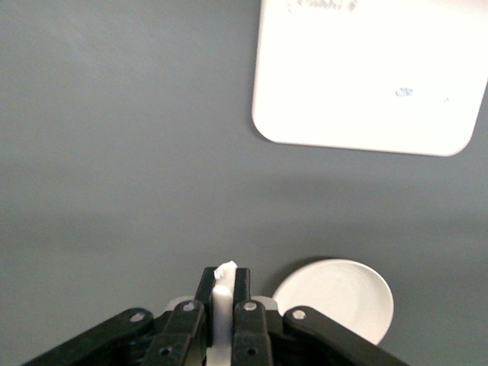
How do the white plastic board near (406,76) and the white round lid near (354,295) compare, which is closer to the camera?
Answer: Out of the white plastic board near (406,76) and the white round lid near (354,295), closest to the camera is the white plastic board.
